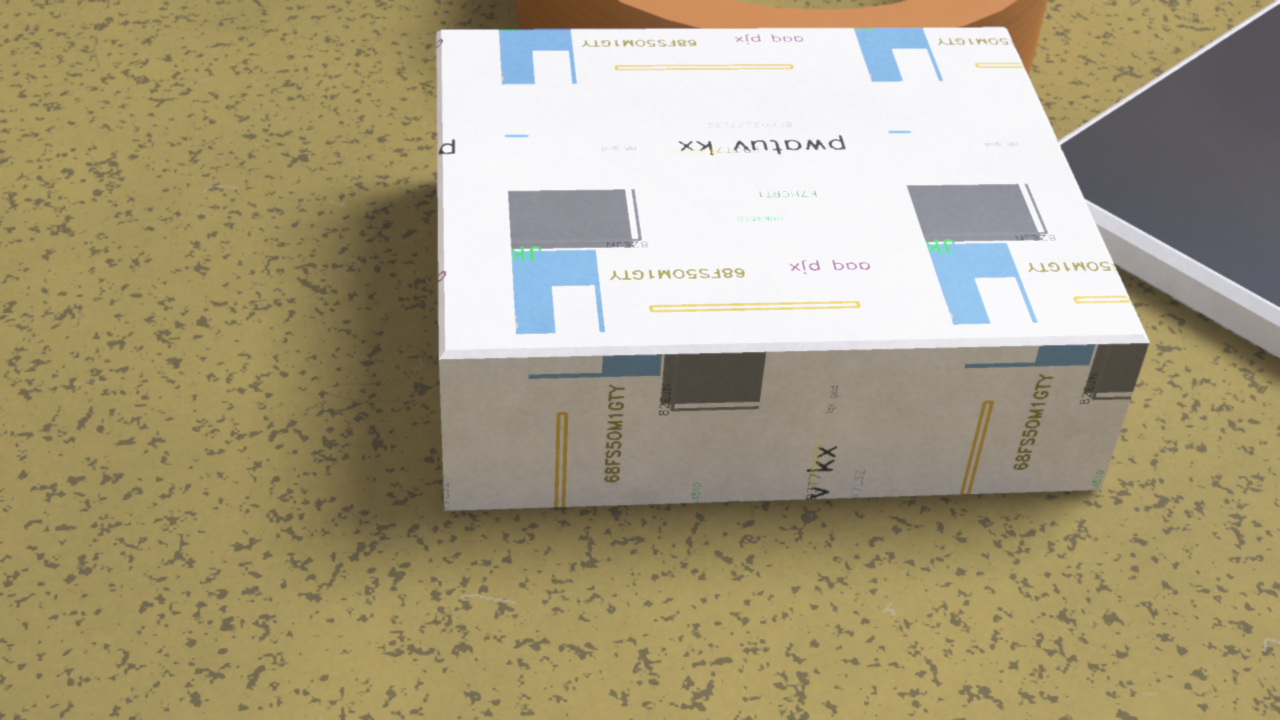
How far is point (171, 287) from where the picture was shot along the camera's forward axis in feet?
0.85

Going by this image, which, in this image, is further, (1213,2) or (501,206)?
(1213,2)

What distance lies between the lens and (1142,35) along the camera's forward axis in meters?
0.33

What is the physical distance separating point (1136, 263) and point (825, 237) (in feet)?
0.22

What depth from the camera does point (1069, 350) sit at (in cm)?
22.0

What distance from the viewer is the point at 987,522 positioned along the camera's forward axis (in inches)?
9.20

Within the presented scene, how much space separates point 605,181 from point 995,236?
53mm

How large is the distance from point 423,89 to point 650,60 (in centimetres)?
5.7

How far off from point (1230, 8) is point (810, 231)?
14.8cm

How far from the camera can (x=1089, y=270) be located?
229mm

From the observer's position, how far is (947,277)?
22.6 centimetres

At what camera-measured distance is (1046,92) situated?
312mm

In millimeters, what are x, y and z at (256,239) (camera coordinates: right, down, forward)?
(-59, -19, 270)

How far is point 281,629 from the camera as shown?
214 millimetres

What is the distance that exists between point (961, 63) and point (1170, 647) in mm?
95

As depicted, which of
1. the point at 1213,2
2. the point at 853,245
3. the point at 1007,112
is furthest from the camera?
the point at 1213,2

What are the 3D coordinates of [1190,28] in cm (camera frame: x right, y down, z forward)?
(10.4, -6.3, 33.1)

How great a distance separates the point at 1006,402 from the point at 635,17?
9.6 cm

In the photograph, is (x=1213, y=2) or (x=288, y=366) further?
(x=1213, y=2)

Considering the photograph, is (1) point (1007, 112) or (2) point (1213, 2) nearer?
(1) point (1007, 112)

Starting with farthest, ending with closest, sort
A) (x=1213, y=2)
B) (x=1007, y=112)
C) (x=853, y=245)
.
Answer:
1. (x=1213, y=2)
2. (x=1007, y=112)
3. (x=853, y=245)

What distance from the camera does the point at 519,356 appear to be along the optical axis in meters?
0.21

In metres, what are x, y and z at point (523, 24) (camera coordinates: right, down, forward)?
(-0.021, -0.060, 0.314)
